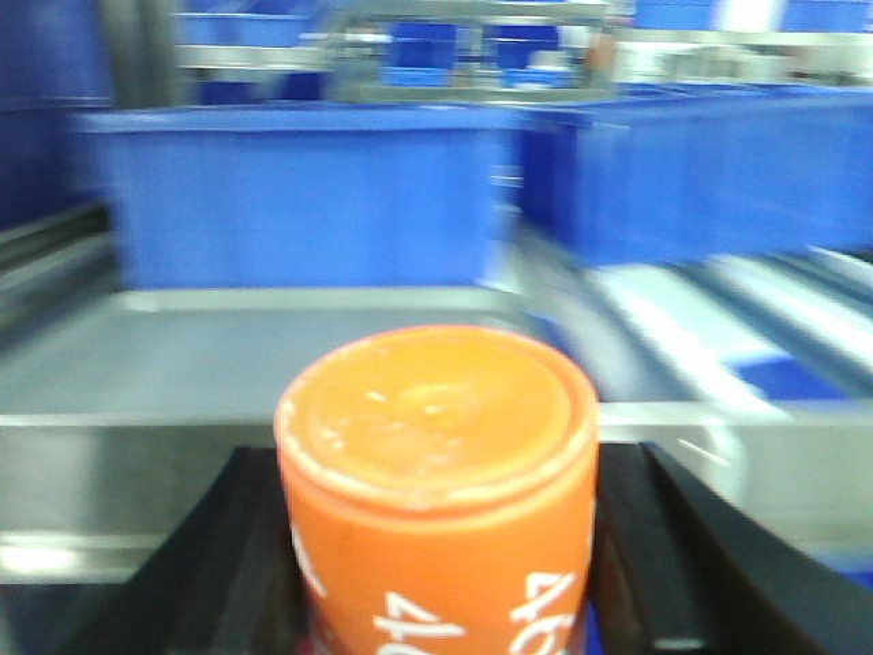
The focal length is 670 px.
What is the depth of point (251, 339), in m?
0.529
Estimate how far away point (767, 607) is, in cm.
7.2
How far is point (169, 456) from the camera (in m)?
0.347
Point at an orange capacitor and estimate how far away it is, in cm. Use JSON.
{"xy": [437, 466], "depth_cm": 8.1}
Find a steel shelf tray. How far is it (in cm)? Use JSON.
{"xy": [206, 355], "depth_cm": 50.5}
